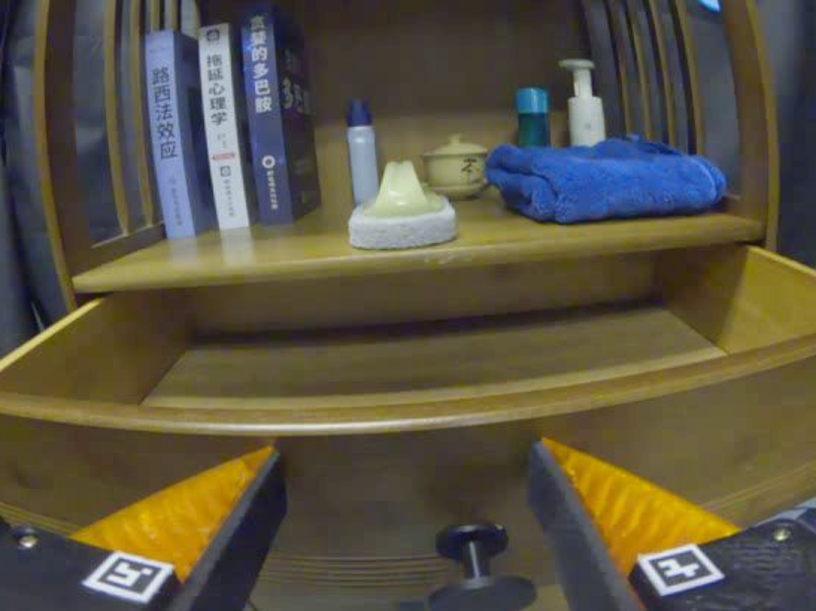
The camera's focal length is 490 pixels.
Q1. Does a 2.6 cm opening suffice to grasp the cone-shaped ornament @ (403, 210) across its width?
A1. no

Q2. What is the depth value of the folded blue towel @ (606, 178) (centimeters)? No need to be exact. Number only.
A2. 35

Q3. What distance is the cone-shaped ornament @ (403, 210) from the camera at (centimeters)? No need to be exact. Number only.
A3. 32

